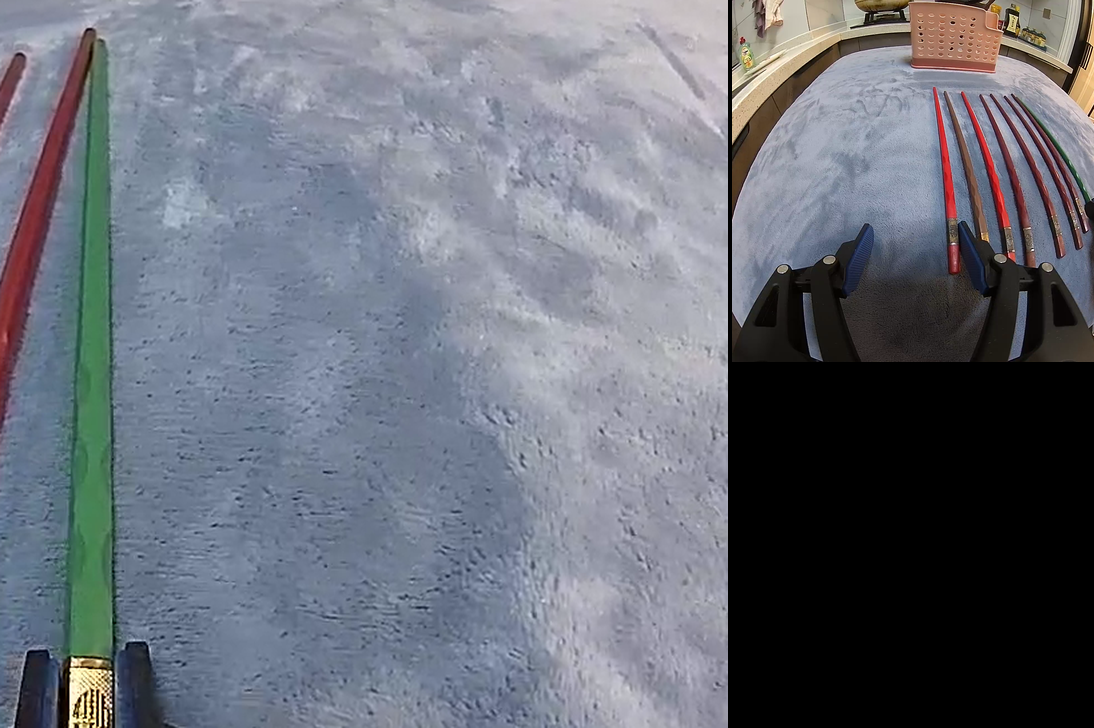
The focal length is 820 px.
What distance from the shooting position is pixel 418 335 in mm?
164

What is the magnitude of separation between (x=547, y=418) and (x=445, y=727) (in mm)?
62

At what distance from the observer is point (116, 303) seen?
0.544 ft

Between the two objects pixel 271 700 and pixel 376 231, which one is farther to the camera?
pixel 376 231

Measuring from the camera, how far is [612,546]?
0.137m

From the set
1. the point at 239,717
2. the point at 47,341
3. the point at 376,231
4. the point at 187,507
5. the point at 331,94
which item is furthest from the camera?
the point at 331,94

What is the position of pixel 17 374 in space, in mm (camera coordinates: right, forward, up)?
(-67, 151, -1)

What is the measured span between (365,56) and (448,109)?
0.117 ft

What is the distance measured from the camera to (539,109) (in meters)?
0.231

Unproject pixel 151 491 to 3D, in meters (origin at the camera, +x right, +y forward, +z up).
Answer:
(-0.036, 0.136, -0.022)

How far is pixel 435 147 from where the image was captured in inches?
8.30

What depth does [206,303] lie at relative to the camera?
0.548 ft

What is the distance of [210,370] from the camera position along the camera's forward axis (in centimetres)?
15.5

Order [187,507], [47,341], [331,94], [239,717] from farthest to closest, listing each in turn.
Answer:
[331,94], [47,341], [187,507], [239,717]

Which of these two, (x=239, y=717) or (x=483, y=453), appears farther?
(x=483, y=453)

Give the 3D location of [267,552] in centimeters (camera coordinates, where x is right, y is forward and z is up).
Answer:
(-1.5, 13.0, -3.0)

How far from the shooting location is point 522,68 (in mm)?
247

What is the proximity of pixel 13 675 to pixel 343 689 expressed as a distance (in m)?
0.051

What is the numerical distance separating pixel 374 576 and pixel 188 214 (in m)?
0.098

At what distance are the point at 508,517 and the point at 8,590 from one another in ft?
0.277

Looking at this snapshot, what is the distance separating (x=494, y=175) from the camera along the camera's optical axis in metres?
0.205

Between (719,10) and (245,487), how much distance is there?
0.311 meters
